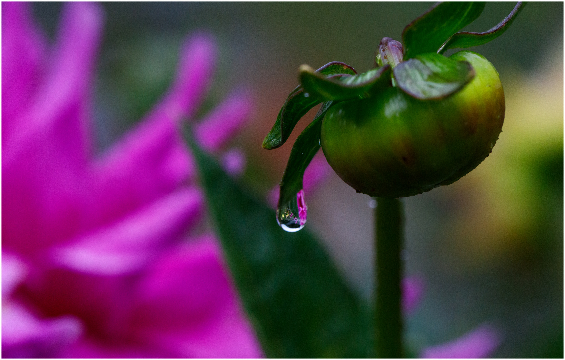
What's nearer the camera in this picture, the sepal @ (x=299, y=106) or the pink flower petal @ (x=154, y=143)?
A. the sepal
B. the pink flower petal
A. the sepal
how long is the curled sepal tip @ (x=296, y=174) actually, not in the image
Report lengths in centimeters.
1.4 centimeters
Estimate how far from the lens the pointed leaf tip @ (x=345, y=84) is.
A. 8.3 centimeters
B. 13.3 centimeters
A. 8.3 centimeters
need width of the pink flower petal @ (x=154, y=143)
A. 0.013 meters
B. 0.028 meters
A. 0.013 meters
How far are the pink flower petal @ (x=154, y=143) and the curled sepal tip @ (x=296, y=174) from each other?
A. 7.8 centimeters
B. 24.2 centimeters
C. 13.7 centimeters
A. 7.8 centimeters
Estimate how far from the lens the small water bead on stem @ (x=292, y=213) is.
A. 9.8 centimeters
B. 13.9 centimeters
A. 9.8 centimeters
